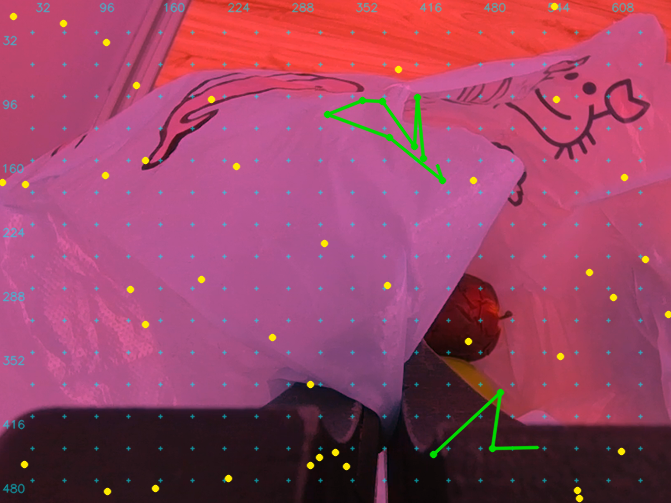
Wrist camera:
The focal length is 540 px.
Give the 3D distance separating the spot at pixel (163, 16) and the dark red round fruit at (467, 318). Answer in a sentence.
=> The spot at pixel (163, 16) and the dark red round fruit at (467, 318) sit about 15.3 inches from each other.
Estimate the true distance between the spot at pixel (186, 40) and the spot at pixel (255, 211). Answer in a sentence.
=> Measured point to point, the spot at pixel (186, 40) and the spot at pixel (255, 211) are 17.4 inches apart.
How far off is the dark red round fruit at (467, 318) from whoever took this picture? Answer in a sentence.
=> The dark red round fruit at (467, 318) lies at roughly 14.3 inches from the camera.
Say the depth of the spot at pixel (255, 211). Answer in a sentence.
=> From where the picture was taken, the spot at pixel (255, 211) is about 4.4 inches away.
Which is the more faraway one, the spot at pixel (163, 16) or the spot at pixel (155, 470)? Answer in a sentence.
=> Comparing the spot at pixel (155, 470) and the spot at pixel (163, 16), the more distant object is the spot at pixel (163, 16).
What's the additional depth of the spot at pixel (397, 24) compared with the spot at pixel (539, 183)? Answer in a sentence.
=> Taking the spot at pixel (539, 183) as the reference, the spot at pixel (397, 24) is farther away by 9.1 inches.
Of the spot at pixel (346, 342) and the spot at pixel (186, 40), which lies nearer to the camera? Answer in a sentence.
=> Between the spot at pixel (346, 342) and the spot at pixel (186, 40), the one closer to the camera is the spot at pixel (346, 342).
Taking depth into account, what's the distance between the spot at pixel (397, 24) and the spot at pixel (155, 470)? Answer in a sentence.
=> The spot at pixel (397, 24) and the spot at pixel (155, 470) are 21.2 inches apart.
